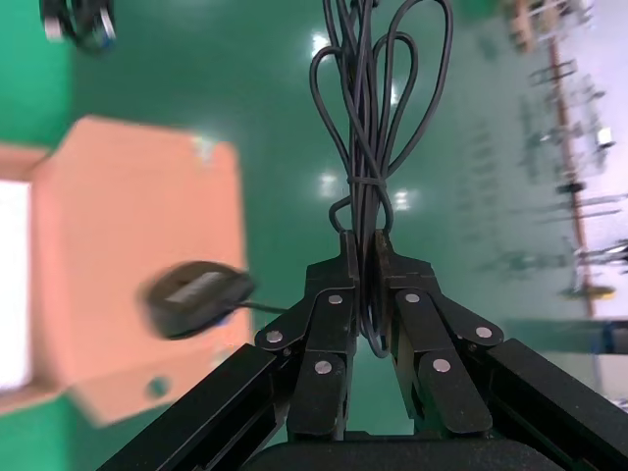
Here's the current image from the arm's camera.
I'd like the distance from the camera to point (4, 438). 41.8 centimetres
Point (218, 59) is how far from the camera? 68.9 centimetres
What's the distance from my viewpoint to point (177, 93)? 62.1 centimetres
